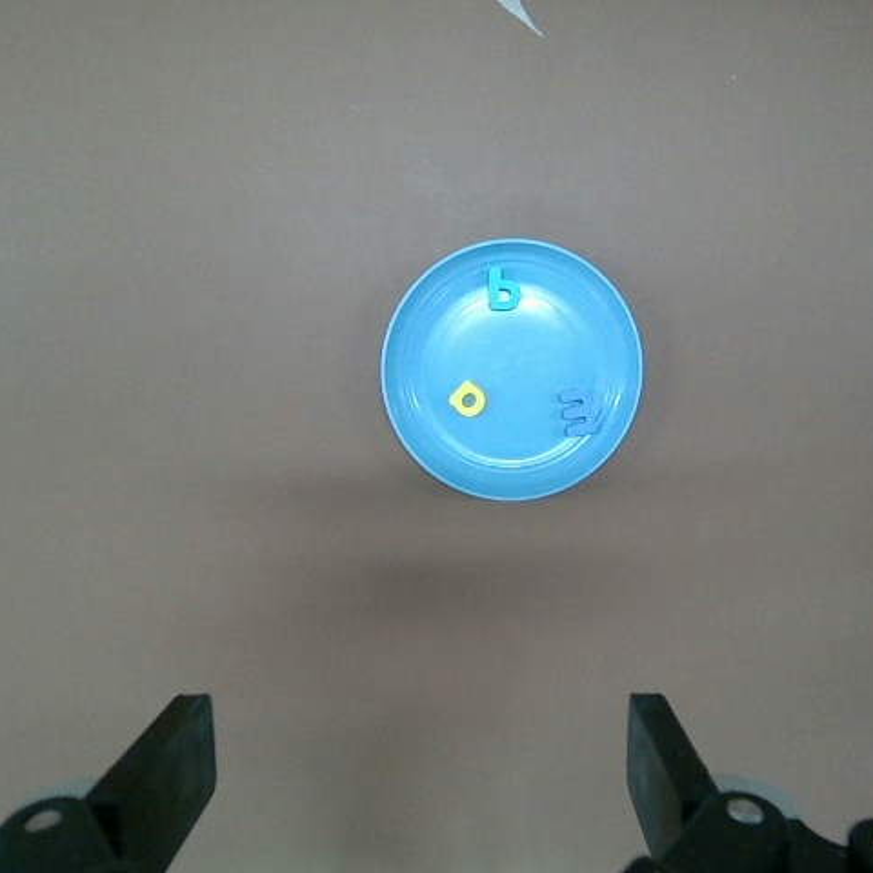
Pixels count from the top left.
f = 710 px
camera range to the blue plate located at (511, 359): 55 centimeters
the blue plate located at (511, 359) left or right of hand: Right
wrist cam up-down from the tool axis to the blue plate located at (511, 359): 9 centimeters up
